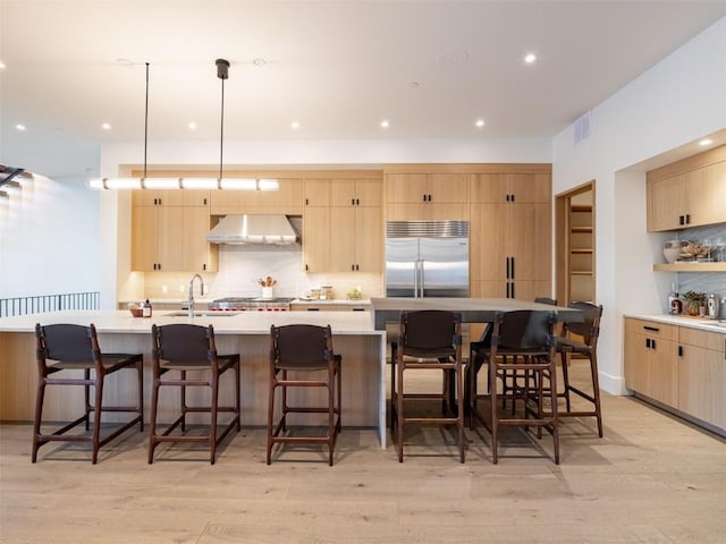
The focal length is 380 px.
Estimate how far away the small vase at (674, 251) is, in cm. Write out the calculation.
Endpoints: (663, 243), (687, 243)
Physical size: about 23.4 cm
Size in pixels = 687 - 663 = 24 px
Distance from the camera = focal length * physical size / size in pixels = 380 * 23.4 / 24 = 370.5 cm
